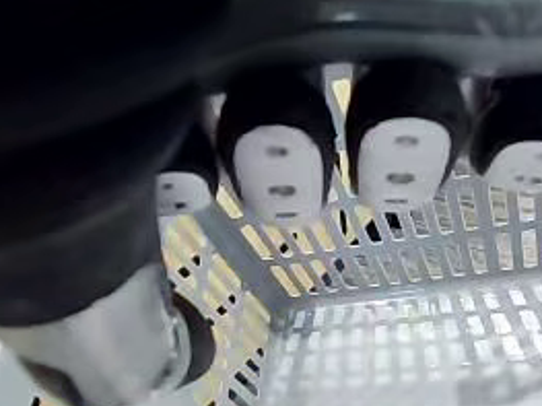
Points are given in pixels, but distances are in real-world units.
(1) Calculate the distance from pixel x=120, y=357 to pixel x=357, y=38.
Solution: ~0.054 m.
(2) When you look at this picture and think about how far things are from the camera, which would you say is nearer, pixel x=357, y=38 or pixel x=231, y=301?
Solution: Pixel x=357, y=38.
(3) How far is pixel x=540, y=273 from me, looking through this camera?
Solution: ~0.373 m.
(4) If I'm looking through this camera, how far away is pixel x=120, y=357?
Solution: ~0.087 m.
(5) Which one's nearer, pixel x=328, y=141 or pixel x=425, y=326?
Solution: Pixel x=328, y=141.
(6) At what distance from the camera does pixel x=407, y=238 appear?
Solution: ~0.369 m.
